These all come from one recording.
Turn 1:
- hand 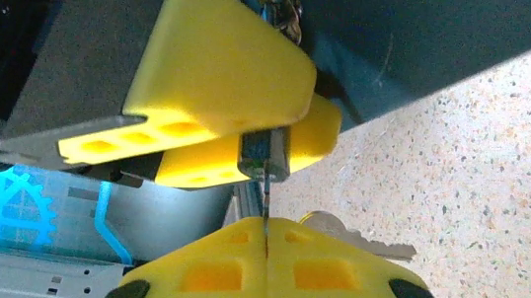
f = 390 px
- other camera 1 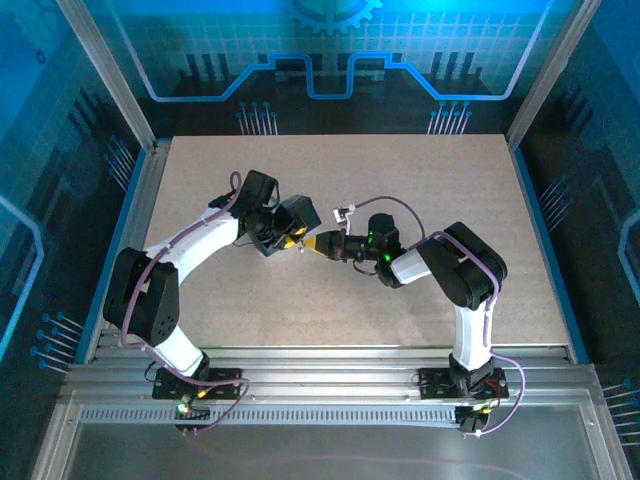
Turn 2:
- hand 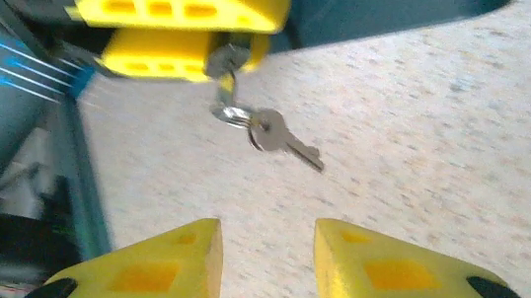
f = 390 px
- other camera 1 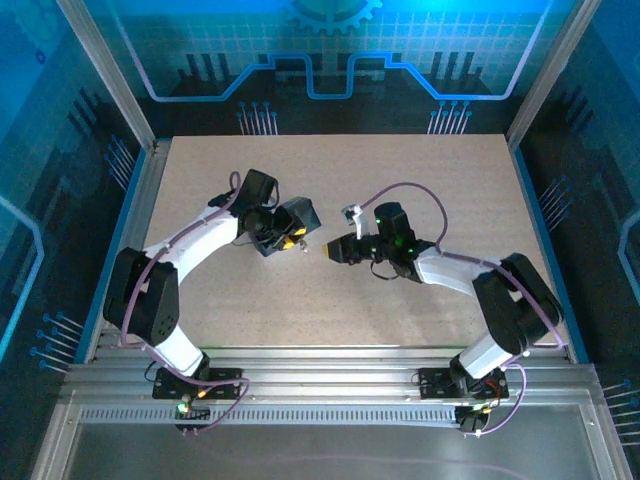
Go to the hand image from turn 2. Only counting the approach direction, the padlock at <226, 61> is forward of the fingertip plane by 72 mm.
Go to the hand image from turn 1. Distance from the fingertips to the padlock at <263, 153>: 21 mm.
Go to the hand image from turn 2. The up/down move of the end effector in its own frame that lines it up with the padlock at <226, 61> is 17 mm up.
